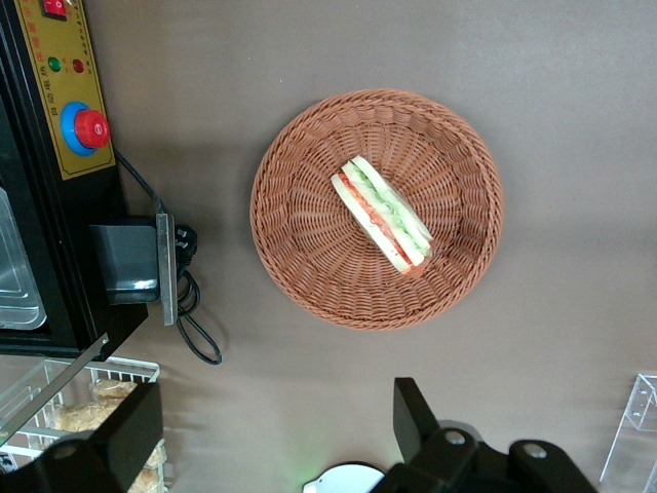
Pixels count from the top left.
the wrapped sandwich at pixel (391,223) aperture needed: 5.1 cm
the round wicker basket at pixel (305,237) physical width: 28.8 cm
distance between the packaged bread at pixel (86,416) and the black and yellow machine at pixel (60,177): 37.7 cm
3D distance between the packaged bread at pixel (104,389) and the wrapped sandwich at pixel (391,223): 53.3 cm
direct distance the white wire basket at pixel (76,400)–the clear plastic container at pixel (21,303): 29.5 cm
